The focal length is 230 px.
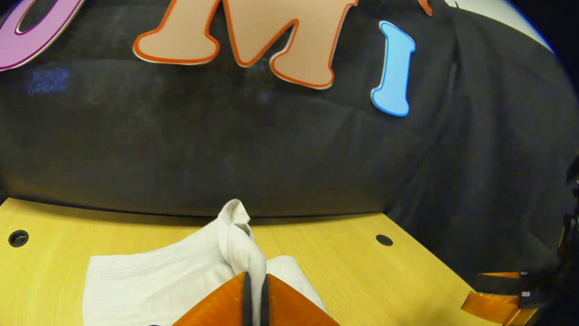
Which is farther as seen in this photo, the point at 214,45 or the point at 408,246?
the point at 408,246

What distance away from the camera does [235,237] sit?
168 mm

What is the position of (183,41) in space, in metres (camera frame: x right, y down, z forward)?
(-0.125, -0.180, 0.220)

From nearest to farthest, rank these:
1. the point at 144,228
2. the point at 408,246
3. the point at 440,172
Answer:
the point at 144,228 → the point at 408,246 → the point at 440,172

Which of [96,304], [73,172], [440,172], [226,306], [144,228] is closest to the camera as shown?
[226,306]

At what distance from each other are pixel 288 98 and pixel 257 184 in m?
0.178

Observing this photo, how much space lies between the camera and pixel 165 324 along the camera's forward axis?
163 mm

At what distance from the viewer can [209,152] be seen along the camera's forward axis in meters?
0.322

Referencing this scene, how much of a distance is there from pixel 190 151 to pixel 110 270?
24.4cm

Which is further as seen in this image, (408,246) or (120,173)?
(408,246)

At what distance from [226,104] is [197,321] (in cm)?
29.1

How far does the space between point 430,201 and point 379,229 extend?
283 mm

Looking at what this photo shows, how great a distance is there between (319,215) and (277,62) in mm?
434

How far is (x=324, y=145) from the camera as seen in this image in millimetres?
424

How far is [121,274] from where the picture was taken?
20.8 cm

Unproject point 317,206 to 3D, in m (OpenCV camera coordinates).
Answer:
(0.067, 0.113, 0.500)

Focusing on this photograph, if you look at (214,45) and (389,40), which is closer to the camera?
(214,45)

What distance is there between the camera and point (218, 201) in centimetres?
37.9

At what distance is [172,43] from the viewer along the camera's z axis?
0.213 meters

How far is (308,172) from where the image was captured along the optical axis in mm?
435

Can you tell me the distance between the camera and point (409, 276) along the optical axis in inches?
15.44

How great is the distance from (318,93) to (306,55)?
0.260 ft

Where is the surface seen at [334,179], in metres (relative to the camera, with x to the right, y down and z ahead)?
(0.100, 0.040, 0.481)
